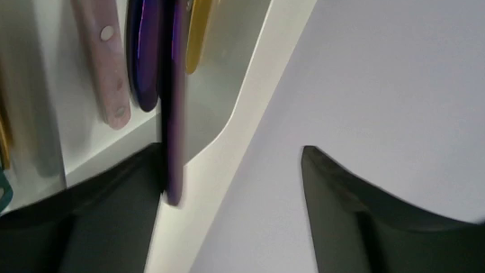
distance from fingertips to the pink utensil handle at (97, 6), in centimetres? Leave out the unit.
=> 8
